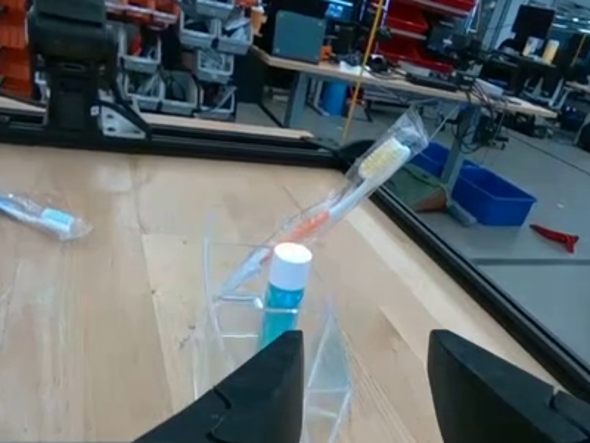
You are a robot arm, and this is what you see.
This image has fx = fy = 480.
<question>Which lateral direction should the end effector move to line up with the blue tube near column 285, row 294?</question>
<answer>left</answer>
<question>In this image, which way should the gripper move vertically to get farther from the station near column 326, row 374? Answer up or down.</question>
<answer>up</answer>
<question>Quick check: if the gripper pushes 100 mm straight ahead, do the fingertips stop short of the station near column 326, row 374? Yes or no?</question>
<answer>yes</answer>
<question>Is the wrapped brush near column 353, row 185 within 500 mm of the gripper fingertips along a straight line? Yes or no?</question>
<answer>yes</answer>
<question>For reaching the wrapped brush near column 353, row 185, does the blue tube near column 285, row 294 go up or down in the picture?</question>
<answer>up</answer>
